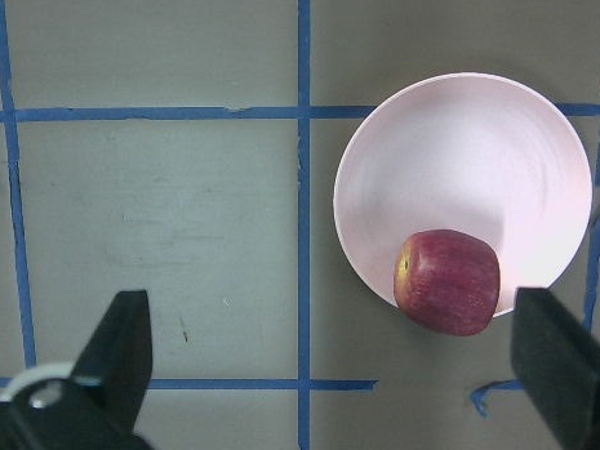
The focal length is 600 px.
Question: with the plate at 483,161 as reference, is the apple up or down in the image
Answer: down

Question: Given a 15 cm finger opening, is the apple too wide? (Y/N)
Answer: N

